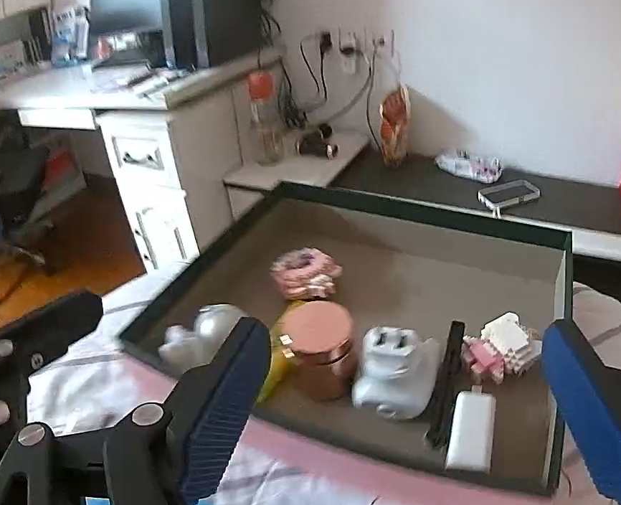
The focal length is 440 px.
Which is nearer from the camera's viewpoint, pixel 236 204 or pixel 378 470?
pixel 378 470

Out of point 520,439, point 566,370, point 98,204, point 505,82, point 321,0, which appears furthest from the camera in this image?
point 98,204

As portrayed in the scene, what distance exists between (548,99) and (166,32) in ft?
3.530

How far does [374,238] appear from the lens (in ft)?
1.344

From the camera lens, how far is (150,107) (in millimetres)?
964

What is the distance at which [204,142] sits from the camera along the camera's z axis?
1108 mm

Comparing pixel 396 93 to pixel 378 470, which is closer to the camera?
pixel 378 470

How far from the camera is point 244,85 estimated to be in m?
1.165

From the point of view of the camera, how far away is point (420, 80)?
3.835 ft

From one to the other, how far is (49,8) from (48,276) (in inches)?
52.30

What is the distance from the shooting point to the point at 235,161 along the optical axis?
1.237 metres

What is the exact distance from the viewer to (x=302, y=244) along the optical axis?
1.417 feet

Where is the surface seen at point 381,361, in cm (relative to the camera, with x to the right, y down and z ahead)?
(4.0, 6.4, 25.0)

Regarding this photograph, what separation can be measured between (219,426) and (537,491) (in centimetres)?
16.4

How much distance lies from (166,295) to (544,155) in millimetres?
1149

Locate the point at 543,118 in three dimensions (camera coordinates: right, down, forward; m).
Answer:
(0.634, -0.368, 1.059)

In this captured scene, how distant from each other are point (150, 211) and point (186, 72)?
1.284 ft

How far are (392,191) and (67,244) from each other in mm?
1527

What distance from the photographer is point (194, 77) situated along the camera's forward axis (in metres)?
1.034

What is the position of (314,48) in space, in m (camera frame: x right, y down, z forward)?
(-0.007, -0.617, 1.254)

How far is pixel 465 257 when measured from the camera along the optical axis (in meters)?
0.376

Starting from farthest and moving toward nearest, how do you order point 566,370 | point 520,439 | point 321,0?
1. point 321,0
2. point 520,439
3. point 566,370

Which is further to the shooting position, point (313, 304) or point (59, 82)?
point (59, 82)
